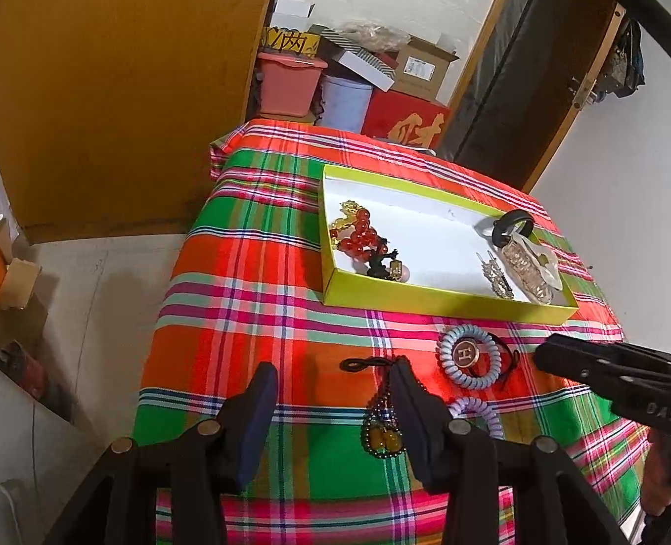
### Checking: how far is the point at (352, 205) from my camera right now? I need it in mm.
around 296 millimetres

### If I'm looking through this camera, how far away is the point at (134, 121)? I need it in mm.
around 556 millimetres

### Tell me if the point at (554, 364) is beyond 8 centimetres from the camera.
yep

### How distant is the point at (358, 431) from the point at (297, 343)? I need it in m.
around 0.065 metres

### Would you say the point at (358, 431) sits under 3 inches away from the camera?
nope

